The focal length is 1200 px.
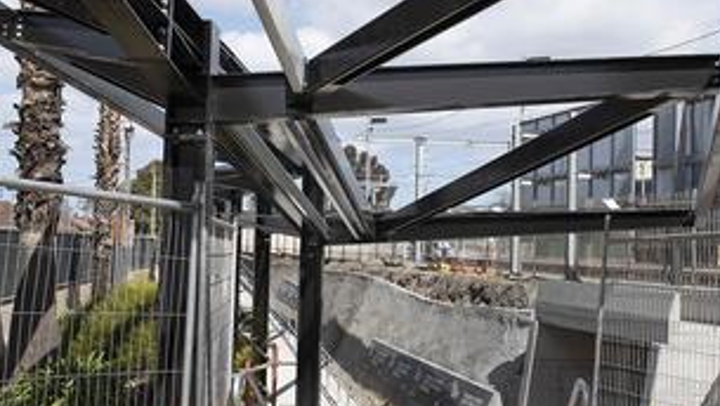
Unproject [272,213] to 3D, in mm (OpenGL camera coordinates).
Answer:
(-898, -105, -12323)

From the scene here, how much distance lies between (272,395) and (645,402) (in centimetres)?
330

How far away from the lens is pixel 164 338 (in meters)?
6.18

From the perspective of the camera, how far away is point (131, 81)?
269 inches

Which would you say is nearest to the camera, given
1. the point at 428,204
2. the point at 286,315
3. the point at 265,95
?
the point at 265,95

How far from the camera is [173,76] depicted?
621 centimetres

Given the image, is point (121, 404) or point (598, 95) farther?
point (598, 95)

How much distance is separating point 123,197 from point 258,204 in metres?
7.22

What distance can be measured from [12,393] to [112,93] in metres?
3.14

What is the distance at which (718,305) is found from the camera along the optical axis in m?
8.63

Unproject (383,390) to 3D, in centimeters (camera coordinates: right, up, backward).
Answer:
(52, -422, -2759)

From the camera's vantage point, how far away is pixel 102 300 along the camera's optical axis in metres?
5.95

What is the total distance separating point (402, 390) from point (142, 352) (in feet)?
63.6

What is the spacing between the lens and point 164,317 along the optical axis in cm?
602

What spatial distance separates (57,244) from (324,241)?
6987 mm

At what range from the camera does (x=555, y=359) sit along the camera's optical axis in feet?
72.3

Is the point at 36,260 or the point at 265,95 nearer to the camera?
the point at 36,260

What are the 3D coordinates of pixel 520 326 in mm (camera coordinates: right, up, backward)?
(3203, -2462, -24458)

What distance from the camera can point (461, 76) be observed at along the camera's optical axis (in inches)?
286

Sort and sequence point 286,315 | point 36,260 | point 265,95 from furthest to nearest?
1. point 286,315
2. point 265,95
3. point 36,260

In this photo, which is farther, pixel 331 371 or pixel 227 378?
pixel 331 371

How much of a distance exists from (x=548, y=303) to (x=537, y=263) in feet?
24.8

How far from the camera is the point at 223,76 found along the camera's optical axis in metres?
6.84
